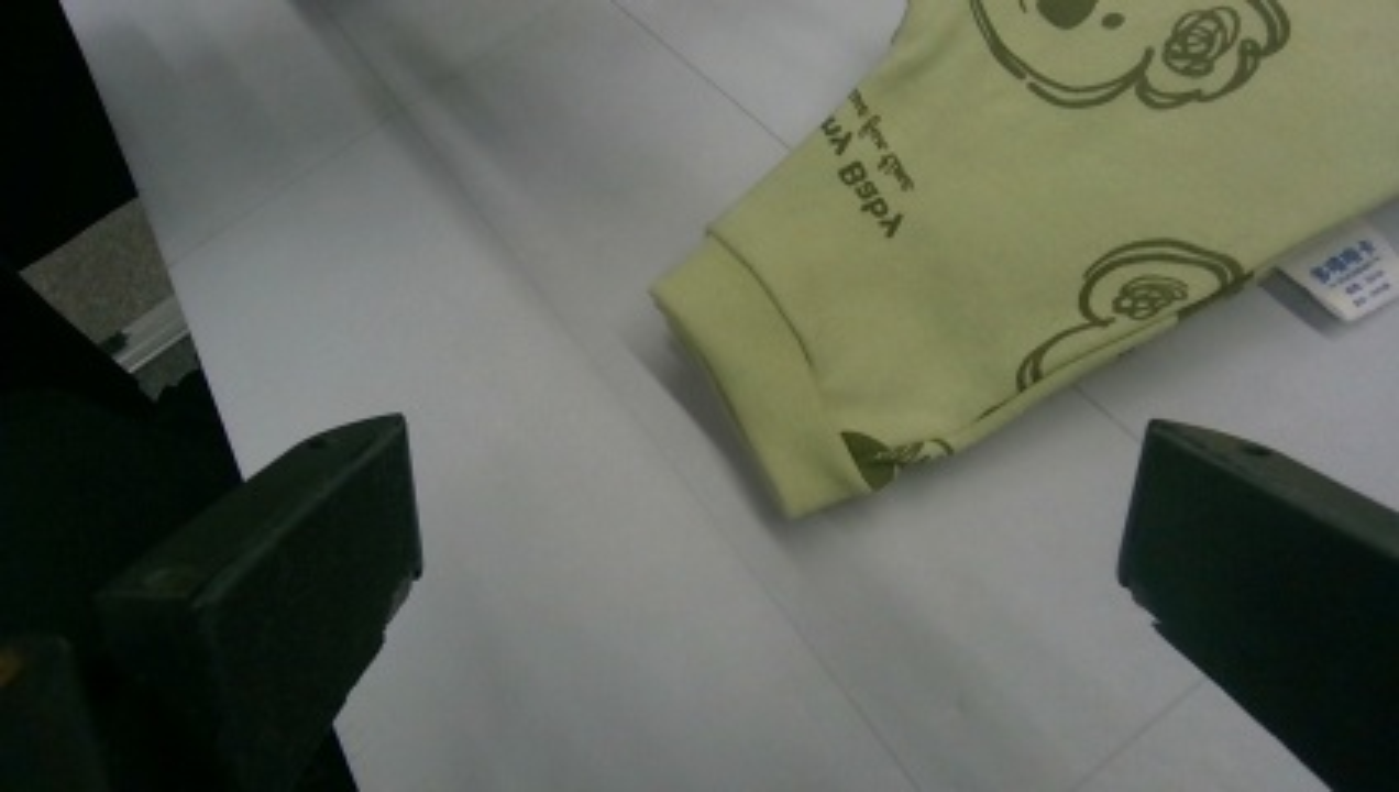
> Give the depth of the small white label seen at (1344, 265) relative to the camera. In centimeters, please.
Estimated at 17.2 centimeters.
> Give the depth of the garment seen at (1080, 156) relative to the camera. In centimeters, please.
Estimated at 17.6 centimeters.
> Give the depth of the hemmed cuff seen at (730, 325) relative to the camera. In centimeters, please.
Estimated at 17.0 centimeters.
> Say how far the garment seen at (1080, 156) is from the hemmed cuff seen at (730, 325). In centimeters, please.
About 9.7 centimeters, straight-line.
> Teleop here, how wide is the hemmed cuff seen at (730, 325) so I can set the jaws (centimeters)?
Probably around 2.1 centimeters.
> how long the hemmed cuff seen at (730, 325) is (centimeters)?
About 6.7 centimeters.
